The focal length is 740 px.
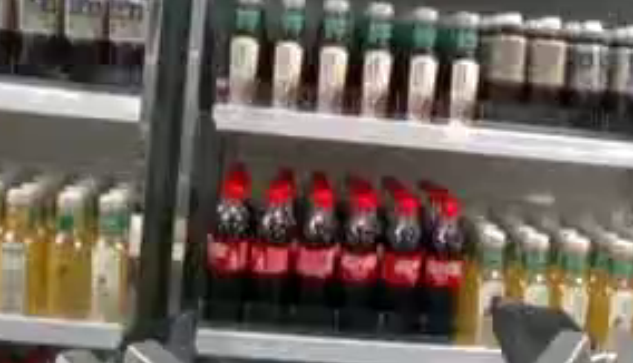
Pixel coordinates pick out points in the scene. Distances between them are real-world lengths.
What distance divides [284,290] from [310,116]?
281 mm

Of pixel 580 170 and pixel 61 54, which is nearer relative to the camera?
pixel 61 54

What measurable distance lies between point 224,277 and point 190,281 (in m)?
0.058

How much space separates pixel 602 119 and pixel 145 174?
76.3 cm

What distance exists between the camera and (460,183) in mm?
1464

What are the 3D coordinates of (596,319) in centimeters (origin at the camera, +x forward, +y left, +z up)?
(121.1, -46.2, -22.8)

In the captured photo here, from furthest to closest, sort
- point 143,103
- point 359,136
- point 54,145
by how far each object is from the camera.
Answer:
point 54,145
point 359,136
point 143,103

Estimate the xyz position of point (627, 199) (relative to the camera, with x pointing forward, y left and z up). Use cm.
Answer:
(154.0, -65.6, -3.7)

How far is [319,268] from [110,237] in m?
0.335

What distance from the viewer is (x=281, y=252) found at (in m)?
1.182

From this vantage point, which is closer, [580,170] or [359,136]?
[359,136]

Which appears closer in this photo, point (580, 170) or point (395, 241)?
point (395, 241)

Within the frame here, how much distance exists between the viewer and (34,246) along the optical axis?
1164 millimetres

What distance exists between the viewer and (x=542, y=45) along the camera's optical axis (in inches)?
47.86

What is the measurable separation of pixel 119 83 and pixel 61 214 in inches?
9.00

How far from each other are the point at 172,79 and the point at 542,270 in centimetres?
66.1

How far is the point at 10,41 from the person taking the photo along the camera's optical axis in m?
1.190

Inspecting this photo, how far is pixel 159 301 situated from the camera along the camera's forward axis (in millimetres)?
1079

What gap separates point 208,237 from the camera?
3.878ft

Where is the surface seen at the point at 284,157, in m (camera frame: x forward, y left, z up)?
(1.440, 0.062, 0.048)

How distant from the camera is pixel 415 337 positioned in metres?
1.203

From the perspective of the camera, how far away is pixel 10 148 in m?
1.426

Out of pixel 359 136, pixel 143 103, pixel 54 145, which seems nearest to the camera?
pixel 143 103
